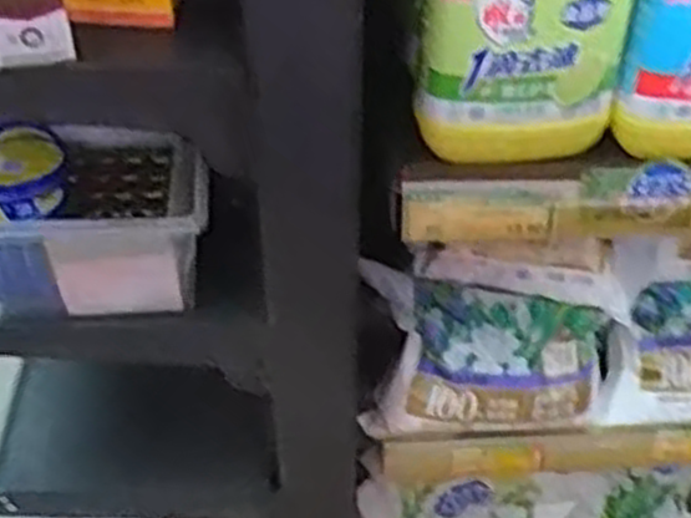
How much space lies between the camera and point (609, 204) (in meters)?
0.726

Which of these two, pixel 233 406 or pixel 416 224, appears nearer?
pixel 416 224

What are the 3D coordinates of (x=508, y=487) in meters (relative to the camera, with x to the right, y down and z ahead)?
(0.170, 0.239, 1.011)

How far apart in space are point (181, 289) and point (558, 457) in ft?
1.298

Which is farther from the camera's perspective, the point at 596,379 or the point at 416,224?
the point at 596,379

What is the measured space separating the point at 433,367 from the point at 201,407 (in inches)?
8.11

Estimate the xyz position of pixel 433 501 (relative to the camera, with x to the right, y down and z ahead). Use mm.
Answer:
(89, 247, 991)

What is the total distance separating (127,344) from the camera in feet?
2.747

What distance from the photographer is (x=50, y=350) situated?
841 millimetres

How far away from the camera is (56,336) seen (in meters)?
0.830

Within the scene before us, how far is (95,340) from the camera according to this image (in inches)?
32.84

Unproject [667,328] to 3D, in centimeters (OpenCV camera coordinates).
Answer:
(30.4, 6.5, 90.6)

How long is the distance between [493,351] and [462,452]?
0.115 m

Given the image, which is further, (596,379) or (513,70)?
(596,379)

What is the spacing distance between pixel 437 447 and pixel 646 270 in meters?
0.259

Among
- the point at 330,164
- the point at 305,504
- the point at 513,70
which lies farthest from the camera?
the point at 305,504

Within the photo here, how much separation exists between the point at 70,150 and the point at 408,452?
39.6 cm

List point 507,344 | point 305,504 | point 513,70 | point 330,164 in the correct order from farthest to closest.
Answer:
point 305,504 > point 507,344 > point 330,164 > point 513,70

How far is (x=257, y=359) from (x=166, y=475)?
183mm

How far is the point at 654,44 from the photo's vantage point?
68.6cm

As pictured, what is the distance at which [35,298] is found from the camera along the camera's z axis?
79.0 centimetres

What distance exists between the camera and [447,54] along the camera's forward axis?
681 millimetres

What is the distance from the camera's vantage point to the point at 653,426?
900 millimetres
